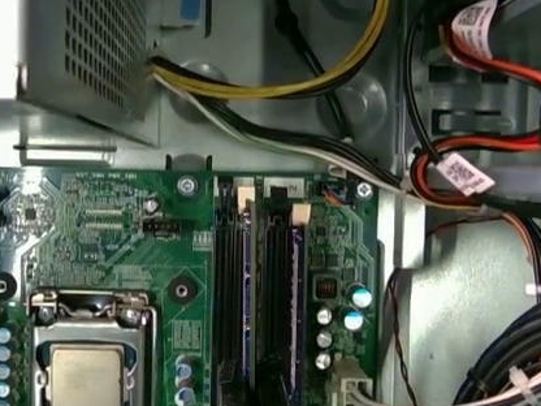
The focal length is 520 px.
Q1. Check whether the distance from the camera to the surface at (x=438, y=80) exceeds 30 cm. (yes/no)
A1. No.

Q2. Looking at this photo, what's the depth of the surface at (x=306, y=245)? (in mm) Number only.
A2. 206

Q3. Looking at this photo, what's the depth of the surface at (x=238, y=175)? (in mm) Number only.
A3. 215

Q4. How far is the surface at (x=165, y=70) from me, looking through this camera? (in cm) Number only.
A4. 19.5

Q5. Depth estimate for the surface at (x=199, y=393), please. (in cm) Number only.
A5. 21.4

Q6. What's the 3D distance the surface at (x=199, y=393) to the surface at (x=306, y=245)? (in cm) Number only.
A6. 7.6

